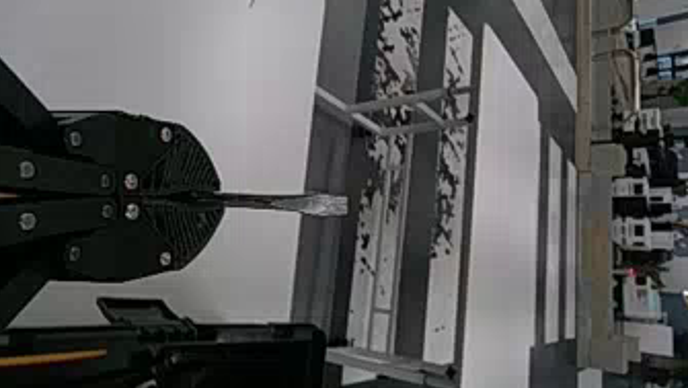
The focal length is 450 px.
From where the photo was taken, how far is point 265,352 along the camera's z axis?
0.504 metres

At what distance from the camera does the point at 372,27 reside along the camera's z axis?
7.045 feet

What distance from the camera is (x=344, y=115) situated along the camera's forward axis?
6.250 feet

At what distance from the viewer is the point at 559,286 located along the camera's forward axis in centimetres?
492.5

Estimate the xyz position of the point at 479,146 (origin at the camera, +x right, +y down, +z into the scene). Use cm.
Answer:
(38.6, -13.4, 125.3)

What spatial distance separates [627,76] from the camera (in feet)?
21.276

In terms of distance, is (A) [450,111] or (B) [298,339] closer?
(B) [298,339]

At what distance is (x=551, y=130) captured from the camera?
15.793 ft

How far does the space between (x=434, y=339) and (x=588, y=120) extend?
185.87 inches

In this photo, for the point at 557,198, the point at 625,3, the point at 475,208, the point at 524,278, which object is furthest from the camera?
the point at 625,3

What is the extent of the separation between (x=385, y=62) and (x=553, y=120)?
3473 millimetres

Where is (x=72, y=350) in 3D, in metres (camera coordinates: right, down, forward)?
(-0.181, 0.105, 0.303)

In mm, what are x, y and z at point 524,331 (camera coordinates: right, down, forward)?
(627, 478, 1520)

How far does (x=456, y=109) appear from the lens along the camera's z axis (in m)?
2.915

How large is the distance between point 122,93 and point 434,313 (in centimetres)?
237.5

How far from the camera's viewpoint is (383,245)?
2116 mm

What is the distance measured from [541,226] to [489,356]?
3.499 metres

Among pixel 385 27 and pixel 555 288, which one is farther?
pixel 555 288

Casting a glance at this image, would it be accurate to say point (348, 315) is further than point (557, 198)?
No

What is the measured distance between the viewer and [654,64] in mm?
8413

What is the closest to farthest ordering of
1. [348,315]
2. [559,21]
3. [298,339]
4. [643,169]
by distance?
[298,339]
[348,315]
[559,21]
[643,169]

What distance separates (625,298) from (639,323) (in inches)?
55.81

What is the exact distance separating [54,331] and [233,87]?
1.211 feet
